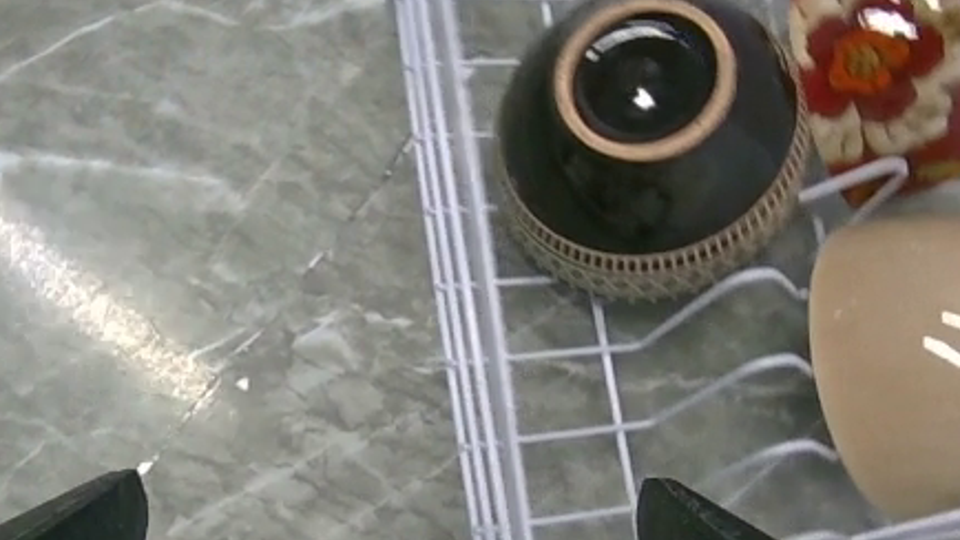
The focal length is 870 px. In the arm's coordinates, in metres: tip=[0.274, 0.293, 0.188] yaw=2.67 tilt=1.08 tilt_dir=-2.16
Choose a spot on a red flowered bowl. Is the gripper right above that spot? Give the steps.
Red flowered bowl: at (914, 7)
Going straight down, the gripper lands at: (304, 530)
Gap right in the image ≈ 0.186 m
Gap up in the image ≈ 0.167 m
Image right, in the arm's axes = (cos(yaw), sin(yaw)) = (cos(2.67), sin(2.67)) = (-0.891, 0.454)
Image up, in the arm's axes = (-sin(yaw), cos(yaw)) = (-0.454, -0.891)
Move = gap right × image right + gap up × image up = 0.186 × (-0.891, 0.454) + 0.167 × (-0.454, -0.891) = (-0.242, -0.064) m
Target = tip + move = (0.274, 0.293) + (-0.242, -0.064) = (0.032, 0.229) m
Distance to move = √((-0.242)² + (-0.064)²) = 0.250 m
Lined up (within 0.02 m)? 0.250 ≥ 0.02, so no
